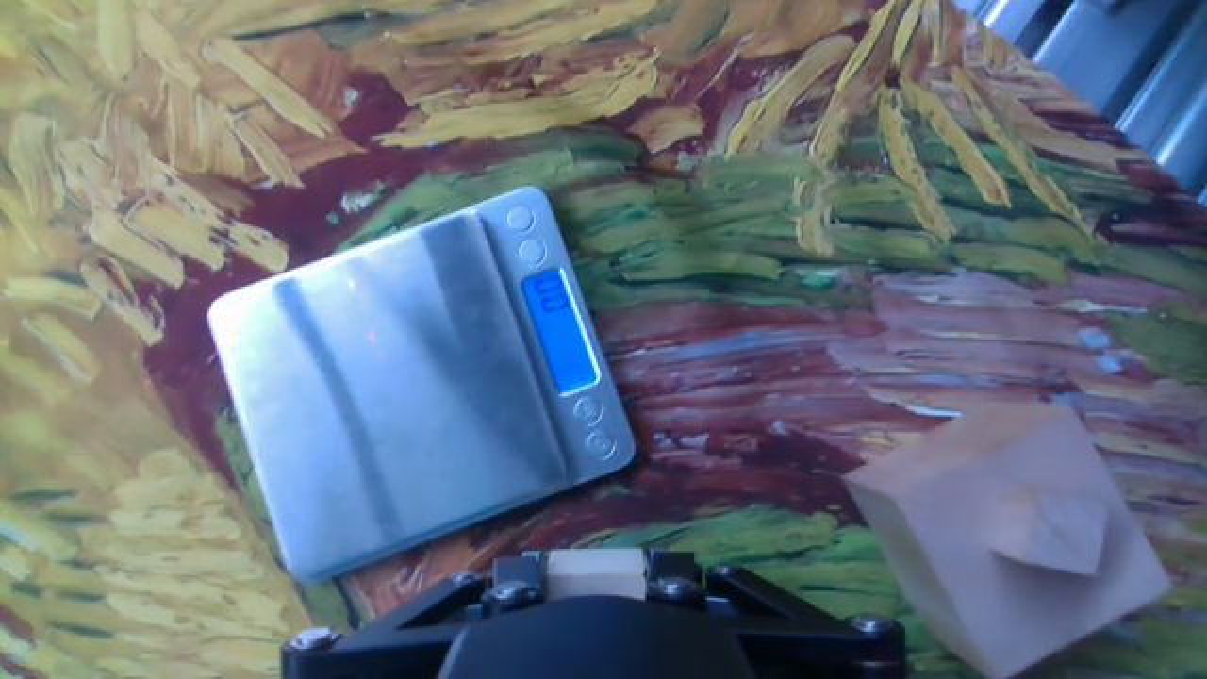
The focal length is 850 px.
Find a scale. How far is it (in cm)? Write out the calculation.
Location: (429, 408)
Edge pixels: (248, 446), (591, 324)
Span in pixels = sqrt((591 - 248)**2 + (446 - 324)**2) = 364 px
Real span ~ 12.5 cm
Depth = focal length * real span / span in pixels = 850 * 12.5 / 364 = 29.2 cm
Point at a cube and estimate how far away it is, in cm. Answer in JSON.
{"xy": [1021, 557], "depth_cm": 22.5}
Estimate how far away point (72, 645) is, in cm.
30.2
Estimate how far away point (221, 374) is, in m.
0.309
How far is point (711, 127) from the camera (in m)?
0.313
